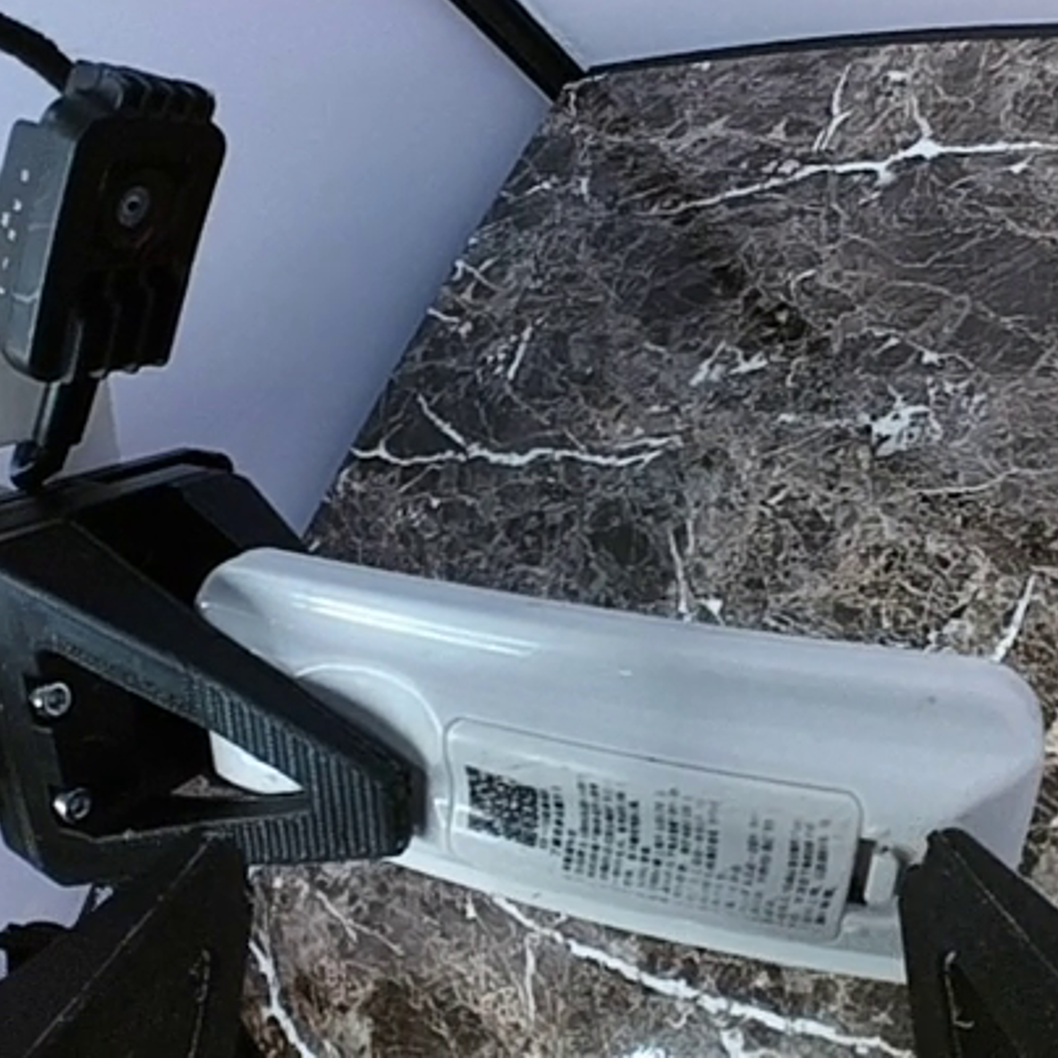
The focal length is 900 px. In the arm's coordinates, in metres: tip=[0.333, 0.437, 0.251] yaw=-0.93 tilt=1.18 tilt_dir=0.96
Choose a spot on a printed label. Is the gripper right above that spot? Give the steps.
Printed label: at (656, 818)
Going straight down, the gripper lands at: (669, 899)
Error right in the image ≈ 0.002 m
Error up in the image ≈ 0.010 m
Image right, in the arm's axes = (cos(yaw), sin(yaw)) = (cos(-0.93), sin(-0.93)) = (0.598, -0.802)
Image up, in the arm's axes = (-sin(yaw), cos(yaw)) = (0.802, 0.598)
Move = error right × image right + error up × image up = 0.002 × (0.598, -0.802) + 0.010 × (0.802, 0.598) = (0.009, 0.004) m
New position = tip + move = (0.333, 0.437) + (0.009, 0.004) = (0.342, 0.441) m
Length of the move = √(0.009² + 0.004²) = 0.010 m
Lined up (within 0.02 m)? 0.010 < 0.02, so yes
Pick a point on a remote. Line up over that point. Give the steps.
Remote: at (629, 718)
Going straight down, the gripper lands at: (669, 899)
Error right in the image ≈ 0.003 m
Error up in the image ≈ 0.022 m
Image right, in the arm's axes = (cos(yaw), sin(yaw)) = (cos(-0.93), sin(-0.93)) = (0.598, -0.802)
Image up, in the arm's axes = (-sin(yaw), cos(yaw)) = (0.802, 0.598)
Move = error right × image right + error up × image up = 0.003 × (0.598, -0.802) + 0.022 × (0.802, 0.598) = (0.019, 0.011) m
New position = tip + move = (0.333, 0.437) + (0.019, 0.011) = (0.352, 0.448) m
Length of the move = √(0.019² + 0.011²) = 0.022 m
Lined up before moving (within 0.02 m)? 0.022 ≥ 0.02, so no
